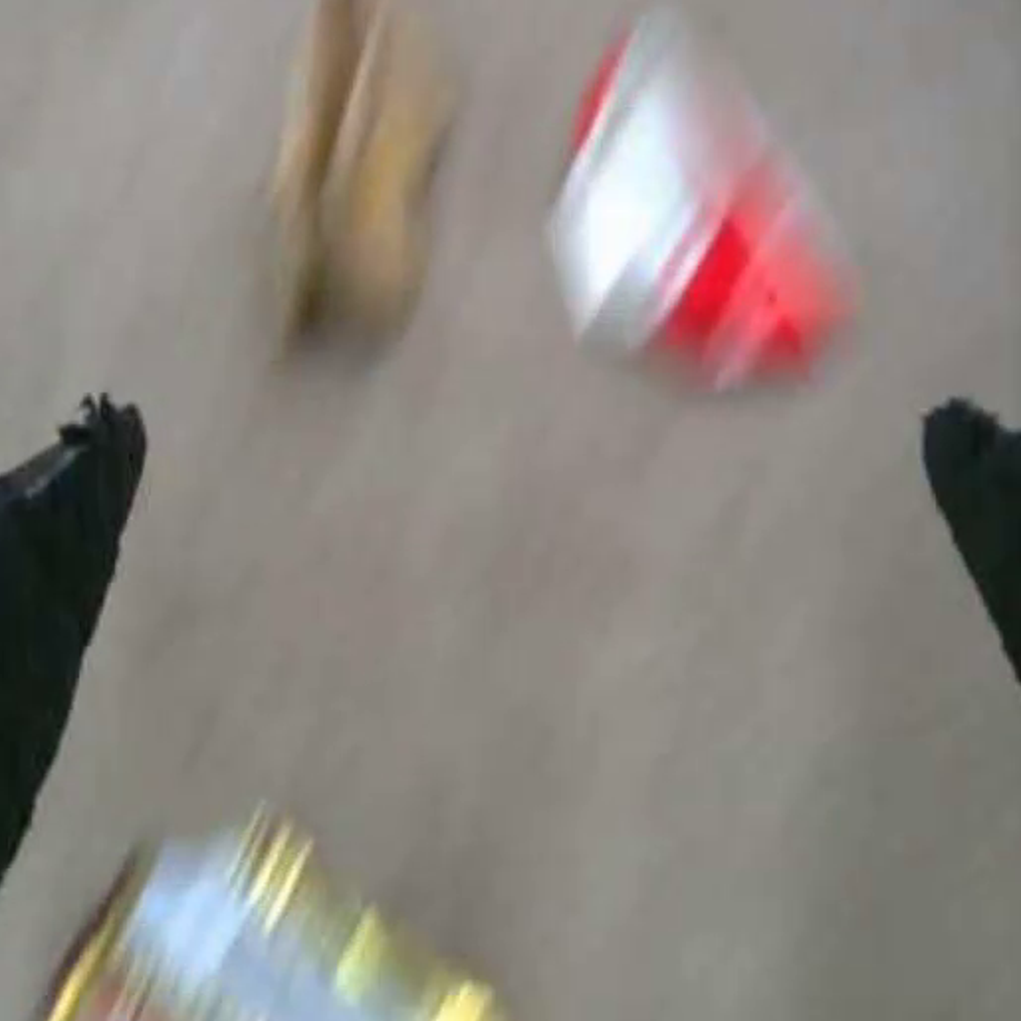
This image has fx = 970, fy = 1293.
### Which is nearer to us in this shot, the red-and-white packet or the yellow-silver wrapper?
yellow-silver wrapper

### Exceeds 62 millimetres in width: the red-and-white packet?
Yes.

